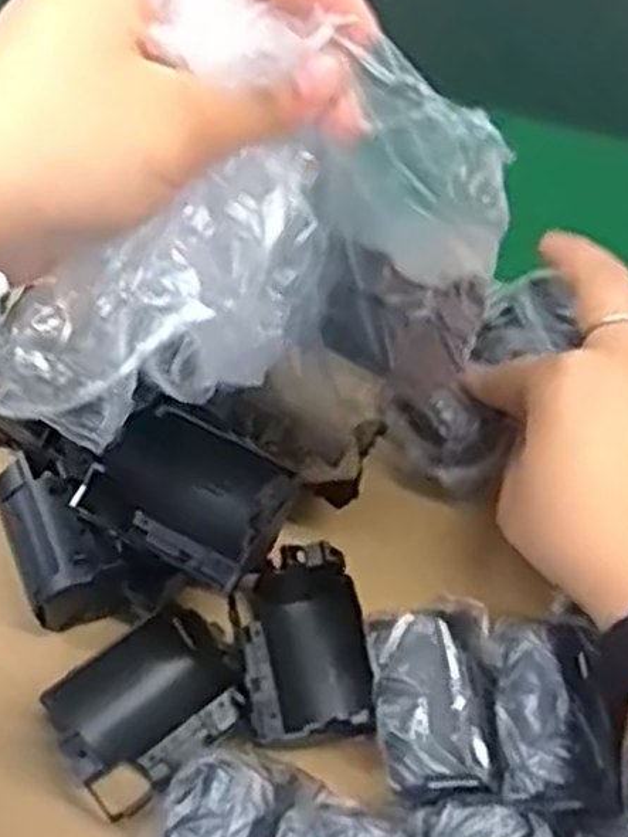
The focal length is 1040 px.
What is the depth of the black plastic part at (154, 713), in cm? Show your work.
Opposite edges: (69, 770), (234, 646)
Real size ≈ 7.9 cm
Size in the image = √((234 − 69)² + (770 − 646)²) = 206 px
Distance = focal length × real size ÷ size in the image = 1040 × 7.9 ÷ 206 = 39.9 cm
